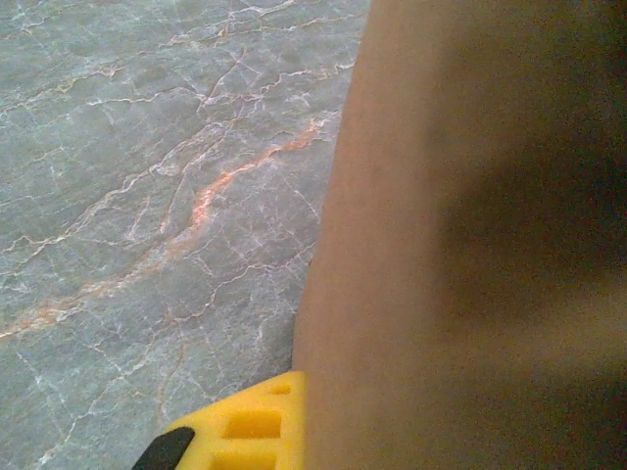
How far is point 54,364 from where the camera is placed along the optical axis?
0.470 ft

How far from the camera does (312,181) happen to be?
0.193 m

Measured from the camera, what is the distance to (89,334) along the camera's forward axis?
0.149m

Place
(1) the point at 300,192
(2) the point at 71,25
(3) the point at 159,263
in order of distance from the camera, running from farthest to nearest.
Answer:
(2) the point at 71,25, (1) the point at 300,192, (3) the point at 159,263

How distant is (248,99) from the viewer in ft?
0.686

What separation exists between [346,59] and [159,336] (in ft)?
0.613

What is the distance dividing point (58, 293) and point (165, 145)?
82 millimetres

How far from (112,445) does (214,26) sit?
0.723 feet

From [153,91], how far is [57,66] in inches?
2.04

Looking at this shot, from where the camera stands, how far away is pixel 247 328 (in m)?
0.159

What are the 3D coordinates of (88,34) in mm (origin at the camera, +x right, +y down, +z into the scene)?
(-123, -112, 213)

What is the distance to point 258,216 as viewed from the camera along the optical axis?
0.592 ft

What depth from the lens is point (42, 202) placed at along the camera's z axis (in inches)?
6.65

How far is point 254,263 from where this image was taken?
17.1 centimetres

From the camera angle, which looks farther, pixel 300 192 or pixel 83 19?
pixel 83 19

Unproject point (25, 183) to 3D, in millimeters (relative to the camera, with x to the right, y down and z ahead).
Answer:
(-127, -24, 171)

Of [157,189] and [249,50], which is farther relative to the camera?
[249,50]
